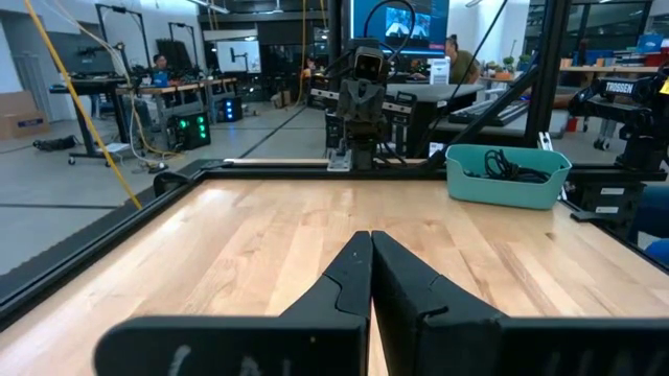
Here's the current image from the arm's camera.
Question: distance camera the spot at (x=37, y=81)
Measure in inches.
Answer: 206.8 inches from the camera.

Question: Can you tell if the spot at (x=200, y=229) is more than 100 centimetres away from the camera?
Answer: no

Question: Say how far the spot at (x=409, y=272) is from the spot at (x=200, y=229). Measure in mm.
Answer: It comes to 514 millimetres.

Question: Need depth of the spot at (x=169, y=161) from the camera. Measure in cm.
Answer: Approximately 399.3 centimetres.

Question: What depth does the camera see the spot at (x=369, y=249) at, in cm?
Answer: Around 8.9 centimetres.

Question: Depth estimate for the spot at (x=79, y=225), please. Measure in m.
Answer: Maybe 2.465 metres.

